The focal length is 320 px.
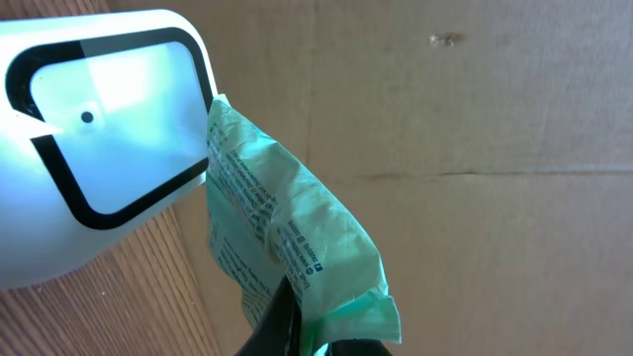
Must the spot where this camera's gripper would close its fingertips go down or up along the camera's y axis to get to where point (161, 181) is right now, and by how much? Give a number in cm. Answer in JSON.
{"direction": "up", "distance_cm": 3.3}

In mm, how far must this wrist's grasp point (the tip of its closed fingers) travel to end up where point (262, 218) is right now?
27

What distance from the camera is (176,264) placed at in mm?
279

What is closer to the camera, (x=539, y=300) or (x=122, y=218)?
(x=122, y=218)

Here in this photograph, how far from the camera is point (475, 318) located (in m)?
0.290

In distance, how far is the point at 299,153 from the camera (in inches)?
9.79

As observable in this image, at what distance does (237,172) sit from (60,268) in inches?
3.10

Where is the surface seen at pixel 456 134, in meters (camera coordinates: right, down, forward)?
(0.100, -0.029, 0.224)

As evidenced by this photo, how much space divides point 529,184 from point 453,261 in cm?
8.5

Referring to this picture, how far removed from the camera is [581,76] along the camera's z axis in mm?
198

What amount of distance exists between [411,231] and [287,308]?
0.688ft

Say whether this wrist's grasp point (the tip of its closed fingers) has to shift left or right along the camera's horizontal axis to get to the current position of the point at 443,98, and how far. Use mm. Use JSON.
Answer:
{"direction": "right", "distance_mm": 88}

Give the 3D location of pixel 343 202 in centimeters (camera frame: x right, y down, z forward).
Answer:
(2.4, 2.1, 26.0)

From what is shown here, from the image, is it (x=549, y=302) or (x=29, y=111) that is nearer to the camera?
(x=29, y=111)

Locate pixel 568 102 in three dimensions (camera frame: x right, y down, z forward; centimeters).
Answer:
(16.4, -4.8, 20.5)

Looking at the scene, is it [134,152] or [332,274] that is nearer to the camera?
[332,274]

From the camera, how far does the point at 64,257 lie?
11.7cm

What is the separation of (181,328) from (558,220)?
0.320 metres

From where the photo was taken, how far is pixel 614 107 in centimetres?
20.2

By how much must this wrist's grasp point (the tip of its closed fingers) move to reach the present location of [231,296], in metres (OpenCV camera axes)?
(-0.082, 0.086, 0.228)

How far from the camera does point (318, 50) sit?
8.48 inches

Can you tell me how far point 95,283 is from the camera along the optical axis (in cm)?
19.7

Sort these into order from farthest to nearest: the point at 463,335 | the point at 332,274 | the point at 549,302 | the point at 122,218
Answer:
the point at 463,335 → the point at 549,302 → the point at 122,218 → the point at 332,274

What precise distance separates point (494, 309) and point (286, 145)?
9.15 inches

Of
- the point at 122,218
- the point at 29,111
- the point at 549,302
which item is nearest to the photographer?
the point at 29,111

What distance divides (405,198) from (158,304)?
0.697 feet

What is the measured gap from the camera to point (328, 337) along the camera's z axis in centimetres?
6.0
